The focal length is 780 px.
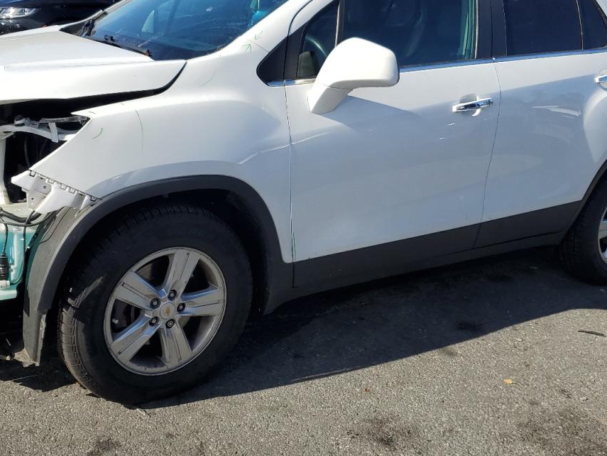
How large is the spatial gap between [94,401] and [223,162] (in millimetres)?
1129

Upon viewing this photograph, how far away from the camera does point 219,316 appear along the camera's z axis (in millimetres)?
3262

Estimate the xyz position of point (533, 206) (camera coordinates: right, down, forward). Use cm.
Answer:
(124, -12, 428)

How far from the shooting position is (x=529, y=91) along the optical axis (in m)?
4.02

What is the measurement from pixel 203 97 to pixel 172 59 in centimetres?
27

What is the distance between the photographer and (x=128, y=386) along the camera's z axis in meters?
3.12

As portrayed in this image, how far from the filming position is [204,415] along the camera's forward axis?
3190mm

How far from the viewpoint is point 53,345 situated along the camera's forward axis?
11.5ft

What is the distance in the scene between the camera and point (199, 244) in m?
3.07

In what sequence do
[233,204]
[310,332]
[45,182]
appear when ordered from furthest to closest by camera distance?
[310,332] > [233,204] > [45,182]

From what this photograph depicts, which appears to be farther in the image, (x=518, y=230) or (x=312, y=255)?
(x=518, y=230)

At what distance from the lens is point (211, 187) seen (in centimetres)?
303

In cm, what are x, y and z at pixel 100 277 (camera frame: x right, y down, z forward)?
(-76, 19, 288)

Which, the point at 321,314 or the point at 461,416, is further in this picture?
the point at 321,314

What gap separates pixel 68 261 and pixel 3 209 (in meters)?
0.33

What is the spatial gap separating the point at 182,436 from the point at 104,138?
119cm

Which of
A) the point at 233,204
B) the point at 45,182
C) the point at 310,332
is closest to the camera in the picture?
the point at 45,182

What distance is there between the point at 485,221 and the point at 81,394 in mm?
2171

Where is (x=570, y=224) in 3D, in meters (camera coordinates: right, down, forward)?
(1.53, -0.03, 4.58)

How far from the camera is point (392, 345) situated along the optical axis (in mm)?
3961

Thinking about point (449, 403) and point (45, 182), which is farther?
point (449, 403)

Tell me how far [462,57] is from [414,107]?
19.3 inches

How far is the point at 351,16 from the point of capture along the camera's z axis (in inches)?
136
